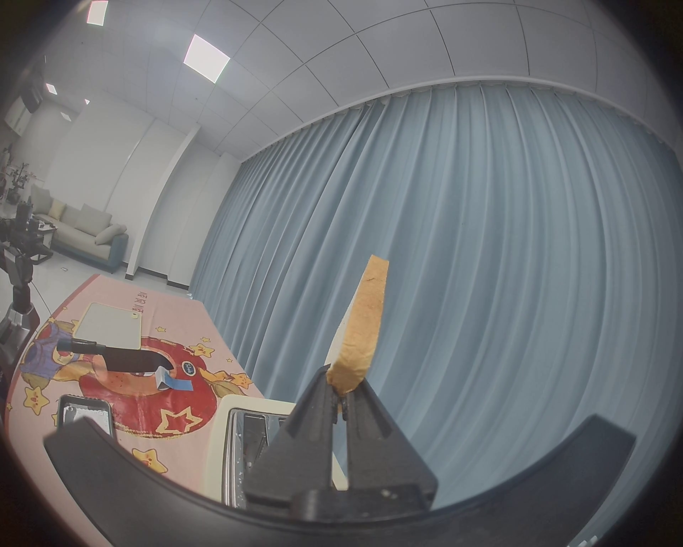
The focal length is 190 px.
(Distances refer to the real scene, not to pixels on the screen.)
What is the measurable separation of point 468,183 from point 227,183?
3995mm

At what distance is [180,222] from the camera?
273.6cm

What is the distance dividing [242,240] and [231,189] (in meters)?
1.86

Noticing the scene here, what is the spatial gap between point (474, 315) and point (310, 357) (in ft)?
2.63

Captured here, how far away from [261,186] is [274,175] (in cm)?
24.8

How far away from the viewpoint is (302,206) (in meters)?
1.32

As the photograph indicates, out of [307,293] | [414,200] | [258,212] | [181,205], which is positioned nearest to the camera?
[414,200]

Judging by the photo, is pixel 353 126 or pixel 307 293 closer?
pixel 307 293

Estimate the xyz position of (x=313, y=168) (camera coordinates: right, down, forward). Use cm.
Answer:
(-23.8, -87.6, 140.8)

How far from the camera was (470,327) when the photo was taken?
0.55 metres

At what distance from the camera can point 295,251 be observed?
120.5 cm

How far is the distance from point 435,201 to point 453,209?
0.10m

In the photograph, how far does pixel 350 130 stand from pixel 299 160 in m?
0.61

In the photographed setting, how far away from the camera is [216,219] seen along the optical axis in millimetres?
2923

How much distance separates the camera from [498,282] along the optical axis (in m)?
0.53

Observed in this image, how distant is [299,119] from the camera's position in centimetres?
186.7

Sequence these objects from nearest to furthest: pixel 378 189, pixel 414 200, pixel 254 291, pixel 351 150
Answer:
pixel 414 200 < pixel 378 189 < pixel 351 150 < pixel 254 291

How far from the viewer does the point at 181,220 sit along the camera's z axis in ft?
8.98

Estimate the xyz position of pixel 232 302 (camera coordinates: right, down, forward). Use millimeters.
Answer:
(-1049, 284, 1601)

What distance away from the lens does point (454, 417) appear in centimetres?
50.5

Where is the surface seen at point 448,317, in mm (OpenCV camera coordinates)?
(389, 160, 606)

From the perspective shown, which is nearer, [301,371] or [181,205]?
[301,371]

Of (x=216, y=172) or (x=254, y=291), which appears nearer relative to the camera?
(x=254, y=291)
